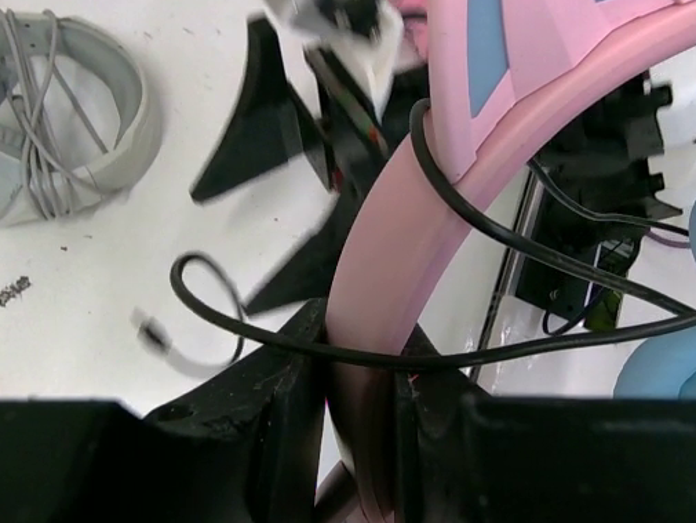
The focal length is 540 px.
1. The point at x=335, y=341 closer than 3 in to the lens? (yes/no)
No.
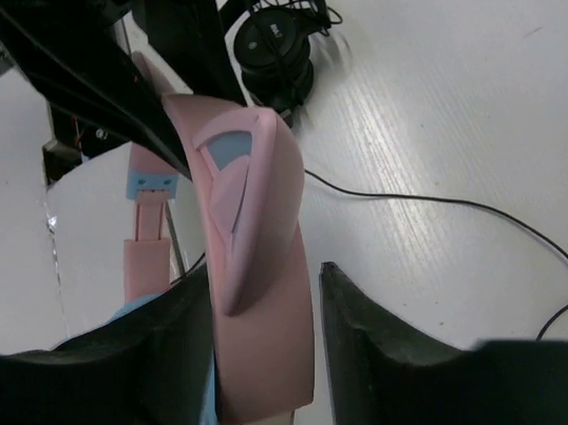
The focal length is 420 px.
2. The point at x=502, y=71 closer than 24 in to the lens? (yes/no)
Yes.
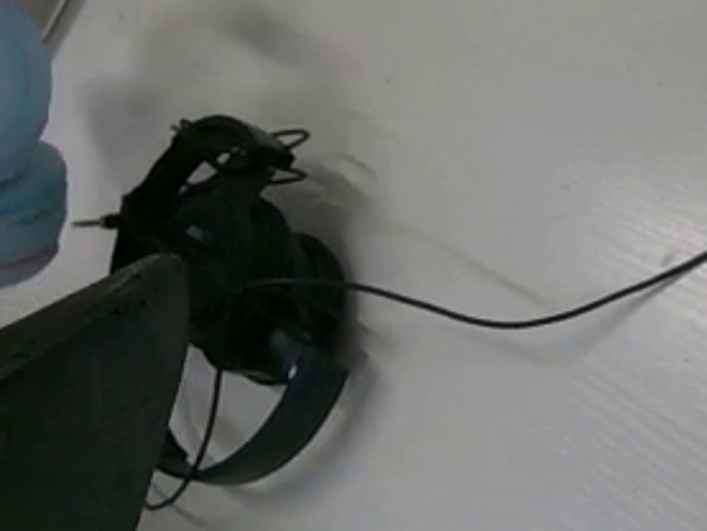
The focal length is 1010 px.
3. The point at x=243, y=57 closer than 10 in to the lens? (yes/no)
No.
